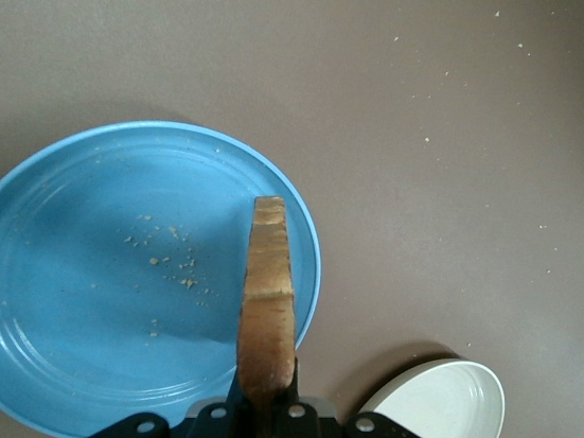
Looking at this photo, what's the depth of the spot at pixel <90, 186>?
216 millimeters
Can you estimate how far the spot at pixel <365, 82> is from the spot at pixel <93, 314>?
221 millimeters
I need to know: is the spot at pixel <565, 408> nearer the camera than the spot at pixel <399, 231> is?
no
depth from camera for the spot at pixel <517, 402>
462 millimeters
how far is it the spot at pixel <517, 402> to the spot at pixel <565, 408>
106 millimeters
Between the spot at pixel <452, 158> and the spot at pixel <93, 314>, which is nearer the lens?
the spot at pixel <93, 314>
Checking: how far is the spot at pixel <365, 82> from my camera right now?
272 millimeters
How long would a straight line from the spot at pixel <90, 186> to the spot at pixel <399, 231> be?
218 millimeters
